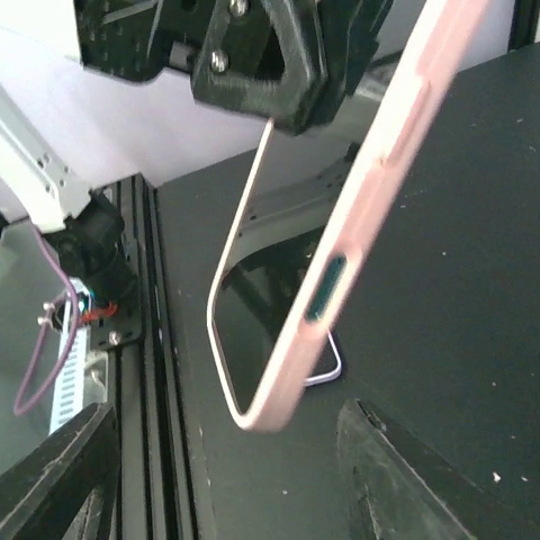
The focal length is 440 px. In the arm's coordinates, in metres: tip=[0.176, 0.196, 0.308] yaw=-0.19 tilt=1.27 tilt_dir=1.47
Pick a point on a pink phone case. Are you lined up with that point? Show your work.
Pink phone case: at (447, 25)
Spot straight below the gripper: below the picture
Gap right in the picture ≈ 0.061 m
Gap up in the picture ≈ 0.057 m
Picture right, in the arm's axes = (cos(yaw), sin(yaw)) = (cos(-0.19), sin(-0.19)) = (0.982, -0.189)
Picture up, in the arm's axes = (-sin(yaw), cos(yaw)) = (0.189, 0.982)
Move = gap right × picture right + gap up × picture up = 0.061 × (0.982, -0.189) + 0.057 × (0.189, 0.982) = (0.071, 0.044) m
Goal = tip + move = (0.176, 0.196) + (0.071, 0.044) = (0.247, 0.240) m
Length of the move = √(0.071² + 0.044²) = 0.084 m
Lined up (within 0.02 m)? 0.084 ≥ 0.02, so no
